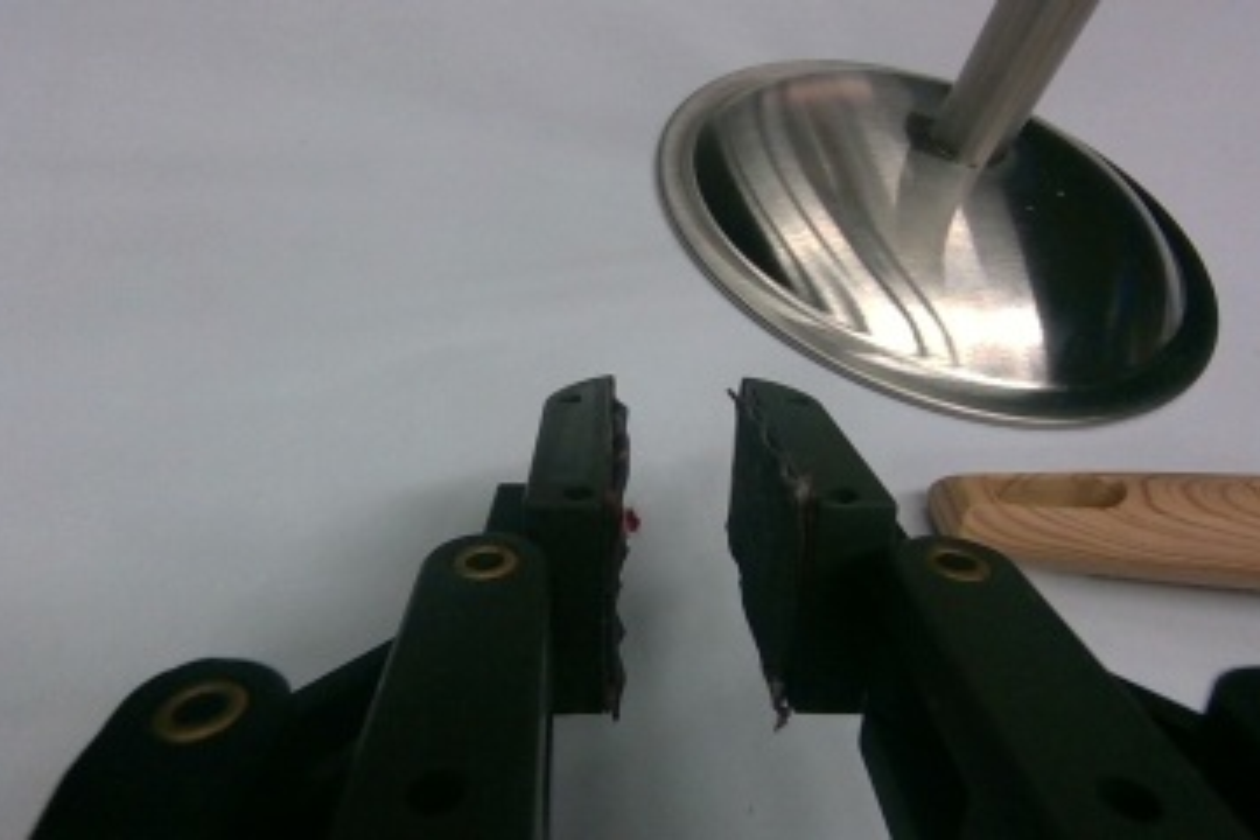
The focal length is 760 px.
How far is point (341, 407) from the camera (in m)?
0.140
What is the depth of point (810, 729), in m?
0.114
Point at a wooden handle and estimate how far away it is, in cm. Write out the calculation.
Position in the image: (1240, 533)
Opposite edges: (1135, 576), (1142, 474)
Span in the image = √((1142 - 1135)² + (576 - 474)²) = 102 px
True span ≈ 1.8 cm
Depth = focal length · true span / span in the image = 760 · 1.8 / 102 = 13.4 cm
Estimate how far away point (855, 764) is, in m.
0.112
